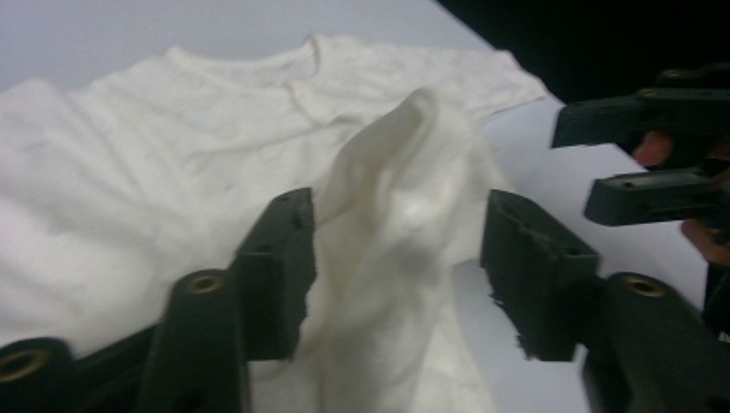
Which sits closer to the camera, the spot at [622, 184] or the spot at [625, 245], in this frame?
The spot at [622, 184]
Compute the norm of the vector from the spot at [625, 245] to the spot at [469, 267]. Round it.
18 centimetres
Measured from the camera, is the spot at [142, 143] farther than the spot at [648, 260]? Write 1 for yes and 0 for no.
0
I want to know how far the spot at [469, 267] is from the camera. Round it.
21 centimetres
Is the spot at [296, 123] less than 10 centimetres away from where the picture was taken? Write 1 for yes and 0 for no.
0
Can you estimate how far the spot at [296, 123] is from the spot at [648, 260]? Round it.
30 centimetres
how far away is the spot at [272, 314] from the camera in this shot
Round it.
7 centimetres
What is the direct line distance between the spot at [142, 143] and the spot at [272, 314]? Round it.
16 centimetres
